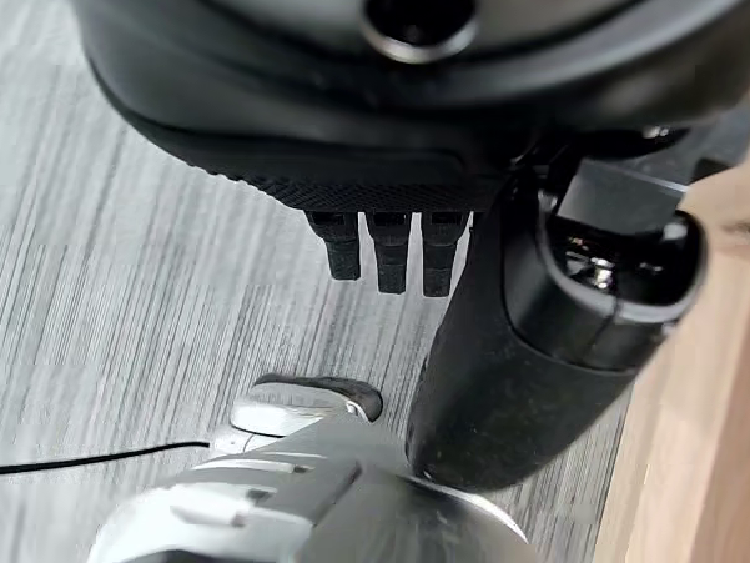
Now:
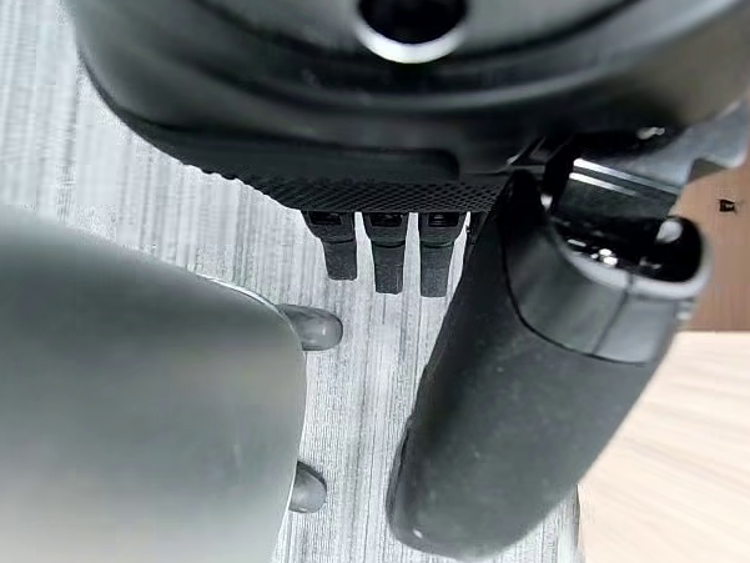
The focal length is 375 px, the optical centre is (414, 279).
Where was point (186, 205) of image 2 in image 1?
[259, 301]
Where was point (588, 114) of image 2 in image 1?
on the gripper
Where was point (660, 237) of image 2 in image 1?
on the gripper
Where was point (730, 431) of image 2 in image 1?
out of view
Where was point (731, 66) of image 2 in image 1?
on the gripper
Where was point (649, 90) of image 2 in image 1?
on the gripper
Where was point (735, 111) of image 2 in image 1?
on the gripper
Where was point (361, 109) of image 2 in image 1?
on the gripper
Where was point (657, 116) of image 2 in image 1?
on the gripper
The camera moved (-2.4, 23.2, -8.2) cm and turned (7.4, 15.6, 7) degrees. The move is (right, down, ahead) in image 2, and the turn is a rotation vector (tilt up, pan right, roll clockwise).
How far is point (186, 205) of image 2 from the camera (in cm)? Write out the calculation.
Match in image 1: (259, 301)
Lens distortion: small
Corrected for the turn = (259, 301) rotated by (-7.4, -15.6, -7) degrees = (123, 388)
Parallax in y = 388 - 205 = 183 px
Pixels from centre = 388 - 279 = 109 px
Depth = (focal length * move down - pixels from centre * move ahead) / parallax = (375 * 23.2 - 109 * (-8.2)) / 183 = (8700 - (-893.8)) / 183 = 9593.8 / 183 = 52.4 cm
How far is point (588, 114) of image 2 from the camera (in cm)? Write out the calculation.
Match in image 1: it moves with the camera, so can't triangulate
Estimated depth ≈ 4.8 cm
